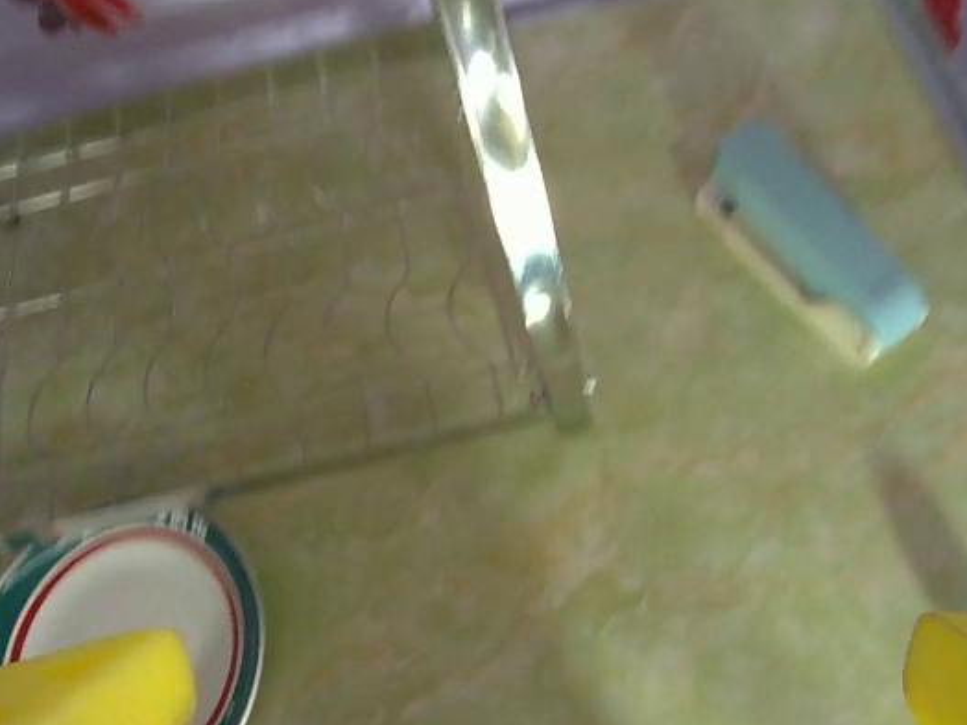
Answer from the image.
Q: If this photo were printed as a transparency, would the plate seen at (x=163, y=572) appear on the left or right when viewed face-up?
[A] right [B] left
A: [B] left
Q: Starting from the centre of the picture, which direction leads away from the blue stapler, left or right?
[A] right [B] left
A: [B] left
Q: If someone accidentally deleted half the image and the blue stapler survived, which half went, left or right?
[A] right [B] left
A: [B] left
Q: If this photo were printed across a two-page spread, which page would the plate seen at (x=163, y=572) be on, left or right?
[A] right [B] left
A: [B] left
